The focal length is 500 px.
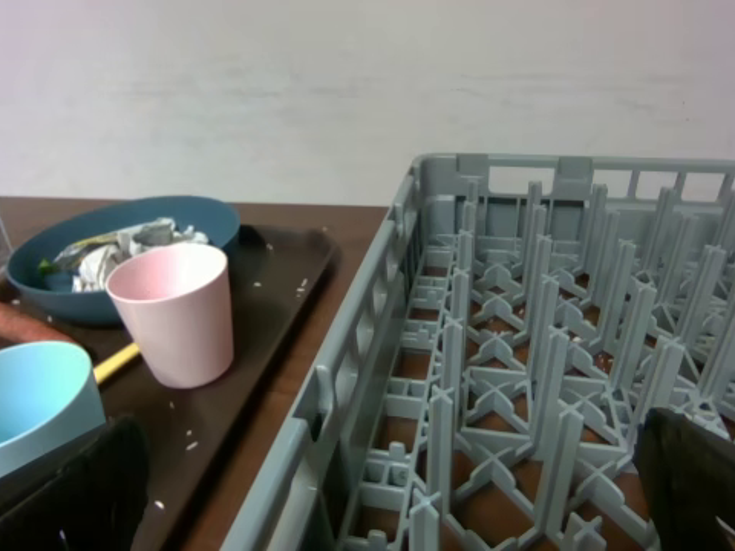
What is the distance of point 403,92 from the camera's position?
55.4 centimetres

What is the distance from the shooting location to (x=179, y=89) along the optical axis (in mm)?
603

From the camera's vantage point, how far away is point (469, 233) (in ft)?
1.524

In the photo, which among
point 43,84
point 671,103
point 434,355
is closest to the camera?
point 434,355

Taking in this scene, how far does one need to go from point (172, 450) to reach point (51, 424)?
97 mm

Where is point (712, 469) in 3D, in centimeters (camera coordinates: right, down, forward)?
(5.0, 2.8, 6.9)

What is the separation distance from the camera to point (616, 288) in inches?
13.35

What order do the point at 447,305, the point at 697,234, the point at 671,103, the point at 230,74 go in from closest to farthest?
1. the point at 447,305
2. the point at 697,234
3. the point at 671,103
4. the point at 230,74

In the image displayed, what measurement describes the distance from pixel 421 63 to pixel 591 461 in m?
0.428

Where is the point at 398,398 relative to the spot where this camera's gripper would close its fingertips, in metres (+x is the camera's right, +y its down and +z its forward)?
(0.018, 0.045, 0.224)

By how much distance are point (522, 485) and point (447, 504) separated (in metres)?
0.048

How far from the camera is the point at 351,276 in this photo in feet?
1.588

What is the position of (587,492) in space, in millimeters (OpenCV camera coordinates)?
(113, 111, 250)

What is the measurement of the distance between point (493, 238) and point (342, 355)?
0.307 meters

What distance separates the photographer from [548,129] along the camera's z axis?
0.543 metres

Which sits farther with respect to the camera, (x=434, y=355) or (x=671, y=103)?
(x=671, y=103)

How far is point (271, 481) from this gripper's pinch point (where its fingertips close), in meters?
0.093

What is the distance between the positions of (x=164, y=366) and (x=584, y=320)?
1.009 feet

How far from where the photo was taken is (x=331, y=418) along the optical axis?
9.06 inches

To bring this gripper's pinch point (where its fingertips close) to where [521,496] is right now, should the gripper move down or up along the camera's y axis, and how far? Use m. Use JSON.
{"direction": "down", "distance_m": 0.080}

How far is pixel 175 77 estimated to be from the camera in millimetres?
596

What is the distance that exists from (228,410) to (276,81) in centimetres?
39.6

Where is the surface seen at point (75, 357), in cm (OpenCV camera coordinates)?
(-15.2, 4.3, 26.2)

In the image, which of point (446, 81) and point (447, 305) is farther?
point (446, 81)

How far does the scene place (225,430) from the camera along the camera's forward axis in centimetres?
31.2

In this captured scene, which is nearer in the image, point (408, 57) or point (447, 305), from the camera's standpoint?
point (447, 305)

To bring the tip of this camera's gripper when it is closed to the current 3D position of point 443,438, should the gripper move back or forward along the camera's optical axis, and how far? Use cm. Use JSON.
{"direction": "forward", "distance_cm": 12.4}
